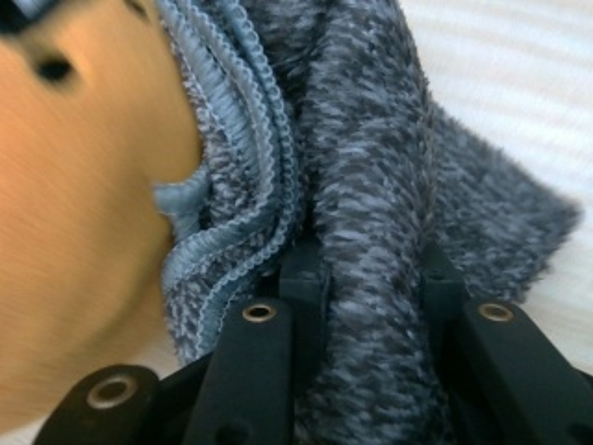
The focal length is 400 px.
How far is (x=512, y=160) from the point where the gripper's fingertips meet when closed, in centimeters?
5.9

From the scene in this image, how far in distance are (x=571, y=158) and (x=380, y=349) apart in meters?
0.104

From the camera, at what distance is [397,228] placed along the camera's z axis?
7.8 cm

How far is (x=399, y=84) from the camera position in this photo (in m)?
0.085

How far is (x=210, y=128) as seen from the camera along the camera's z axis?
3.46 inches

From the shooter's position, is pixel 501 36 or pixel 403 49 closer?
pixel 403 49

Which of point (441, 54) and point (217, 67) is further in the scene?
point (441, 54)

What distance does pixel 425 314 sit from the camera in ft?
0.248

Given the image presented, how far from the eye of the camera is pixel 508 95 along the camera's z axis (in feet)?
0.448

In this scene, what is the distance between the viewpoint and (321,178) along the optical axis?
85mm

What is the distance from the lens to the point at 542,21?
142 millimetres

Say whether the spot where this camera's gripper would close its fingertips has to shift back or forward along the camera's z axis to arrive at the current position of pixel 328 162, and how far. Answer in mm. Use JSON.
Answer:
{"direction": "back", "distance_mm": 27}

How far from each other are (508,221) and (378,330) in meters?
0.058

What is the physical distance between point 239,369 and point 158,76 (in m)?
0.062

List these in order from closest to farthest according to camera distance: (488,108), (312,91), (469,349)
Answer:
1. (469,349)
2. (312,91)
3. (488,108)

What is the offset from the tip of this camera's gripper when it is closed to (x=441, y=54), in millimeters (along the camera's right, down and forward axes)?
(38, -70, 32)

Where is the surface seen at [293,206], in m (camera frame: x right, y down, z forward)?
(0.000, -0.003, 0.087)

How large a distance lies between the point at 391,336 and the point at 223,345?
0.098ft

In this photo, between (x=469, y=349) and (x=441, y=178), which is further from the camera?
(x=441, y=178)

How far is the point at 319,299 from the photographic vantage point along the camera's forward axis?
7.4cm

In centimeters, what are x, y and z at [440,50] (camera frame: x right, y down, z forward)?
(5.3, -6.3, 14.4)

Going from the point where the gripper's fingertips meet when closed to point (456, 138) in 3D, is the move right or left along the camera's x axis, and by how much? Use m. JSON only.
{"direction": "right", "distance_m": 0.032}

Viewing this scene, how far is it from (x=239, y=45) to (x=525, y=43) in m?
0.112

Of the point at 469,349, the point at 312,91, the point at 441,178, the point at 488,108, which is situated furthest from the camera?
the point at 488,108

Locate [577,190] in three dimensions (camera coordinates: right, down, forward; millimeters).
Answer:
(91, -10, 125)

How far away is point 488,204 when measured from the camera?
108mm

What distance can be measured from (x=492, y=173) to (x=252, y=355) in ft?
0.281
